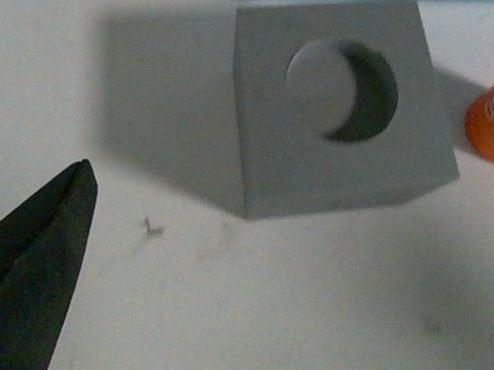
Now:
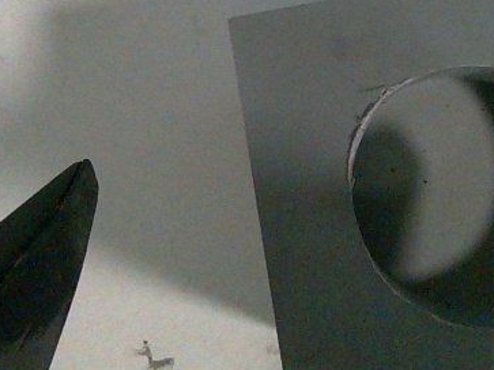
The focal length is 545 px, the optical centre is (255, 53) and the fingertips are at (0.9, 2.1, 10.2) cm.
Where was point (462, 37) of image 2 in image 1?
[341, 26]
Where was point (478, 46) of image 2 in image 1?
[348, 32]
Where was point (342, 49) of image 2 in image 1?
[288, 26]
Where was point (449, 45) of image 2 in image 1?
[336, 28]
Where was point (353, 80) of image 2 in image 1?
[291, 39]
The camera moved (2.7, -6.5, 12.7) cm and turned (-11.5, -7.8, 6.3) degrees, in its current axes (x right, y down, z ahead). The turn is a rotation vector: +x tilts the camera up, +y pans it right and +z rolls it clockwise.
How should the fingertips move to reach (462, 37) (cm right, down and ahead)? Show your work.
Match in image 1: (341, 26)
Lens distortion: small
Without the rotation = (341, 26) rotated by (11.5, 7.8, -6.3) degrees = (414, -103)
Parallax in y = -103 - 37 = -140 px
Pixels from centre = -103 - 53 = -156 px
Depth = (focal length * move down - pixels from centre * move ahead) / parallax = (545 * (-6.5) - (-156) * 12.7) / (-140) = (-3542.5 - (-1981.2)) / (-140) = -1561.3 / (-140) = 11.2 cm
Right of the camera = (x - centre x) * depth / focal length = (462 - 255) * 11.2 / 545 = 4.3 cm
Down from the camera = (y - centre y) * depth / focal length = (37 - 53) * 11.2 / 545 = -0.3 cm
From the fingertips = (right, down, depth) - fingertips = (4.3, -0.3, 11.2) - (0.9, 2.1, 10.2) = (3.4, -2.4, 1.0) cm
Between the fingers? no
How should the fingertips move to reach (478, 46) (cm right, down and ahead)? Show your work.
Match in image 1: (348, 32)
Lens distortion: small
Without the rotation = (348, 32) rotated by (11.5, 7.8, -6.3) degrees = (422, -98)
Parallax in y = -98 - 46 = -144 px
Pixels from centre = -98 - 53 = -151 px
Depth = (focal length * move down - pixels from centre * move ahead) / parallax = (545 * (-6.5) - (-151) * 12.7) / (-144) = (-3542.5 - (-1917.7)) / (-144) = -1624.8 / (-144) = 11.3 cm
Right of the camera = (x - centre x) * depth / focal length = (478 - 255) * 11.3 / 545 = 4.6 cm
Down from the camera = (y - centre y) * depth / focal length = (46 - 53) * 11.3 / 545 = -0.1 cm
From the fingertips = (right, down, depth) - fingertips = (4.6, -0.1, 11.3) - (0.9, 2.1, 10.2) = (3.7, -2.2, 1.1) cm
Between the fingers? no
